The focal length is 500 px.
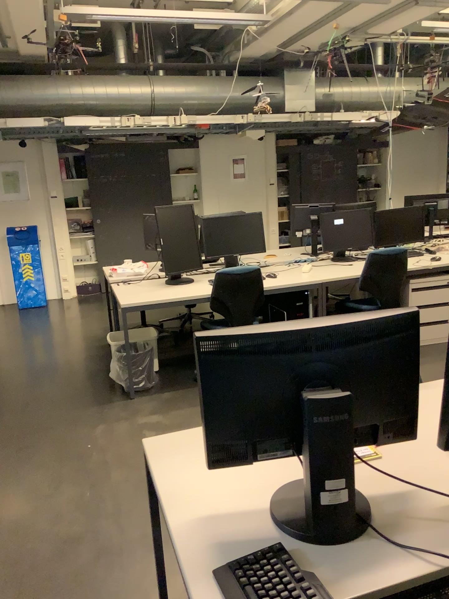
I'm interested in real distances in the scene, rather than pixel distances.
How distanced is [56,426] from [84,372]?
941 millimetres

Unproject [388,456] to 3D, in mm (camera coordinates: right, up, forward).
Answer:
(475, -471, 1432)

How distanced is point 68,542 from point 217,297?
184 centimetres

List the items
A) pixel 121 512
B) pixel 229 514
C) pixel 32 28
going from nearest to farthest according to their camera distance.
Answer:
1. pixel 229 514
2. pixel 121 512
3. pixel 32 28

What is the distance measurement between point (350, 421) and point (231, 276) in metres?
2.41

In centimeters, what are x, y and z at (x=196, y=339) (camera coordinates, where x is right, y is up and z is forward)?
(-6, -11, 116)

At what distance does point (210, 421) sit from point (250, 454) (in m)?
0.14

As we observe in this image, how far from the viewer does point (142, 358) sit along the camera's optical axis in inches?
145

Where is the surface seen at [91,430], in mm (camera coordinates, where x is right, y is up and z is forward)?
(-853, -887, 3203)

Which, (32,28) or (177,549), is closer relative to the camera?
(177,549)

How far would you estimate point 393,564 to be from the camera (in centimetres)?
106

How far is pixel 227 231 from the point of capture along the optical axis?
436cm

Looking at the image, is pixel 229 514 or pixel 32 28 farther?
pixel 32 28

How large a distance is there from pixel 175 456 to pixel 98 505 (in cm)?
121

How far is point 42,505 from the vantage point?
2492mm

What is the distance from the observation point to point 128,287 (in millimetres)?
3996

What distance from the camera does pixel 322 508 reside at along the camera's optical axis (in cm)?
112

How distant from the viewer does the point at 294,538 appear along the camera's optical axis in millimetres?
1146

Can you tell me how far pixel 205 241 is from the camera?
4594 mm

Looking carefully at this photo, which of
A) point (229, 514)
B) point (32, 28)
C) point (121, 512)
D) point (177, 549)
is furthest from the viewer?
point (32, 28)

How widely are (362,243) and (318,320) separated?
12.1 ft

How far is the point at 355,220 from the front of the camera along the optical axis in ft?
15.4
